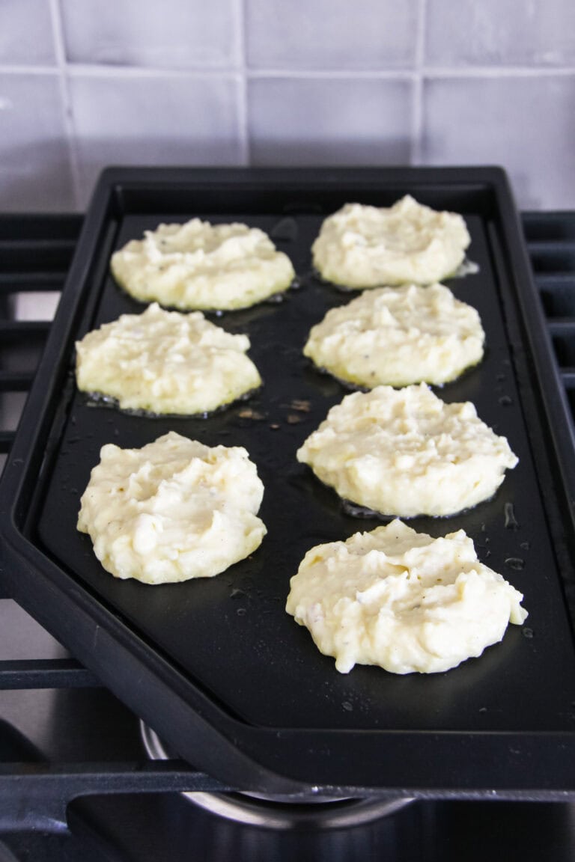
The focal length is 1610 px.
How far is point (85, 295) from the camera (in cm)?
77.2
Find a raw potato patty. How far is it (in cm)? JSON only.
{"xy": [402, 600], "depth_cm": 58.9}
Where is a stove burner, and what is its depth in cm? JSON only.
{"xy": [279, 806], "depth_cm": 57.9}
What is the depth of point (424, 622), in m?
0.573
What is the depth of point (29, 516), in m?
0.640
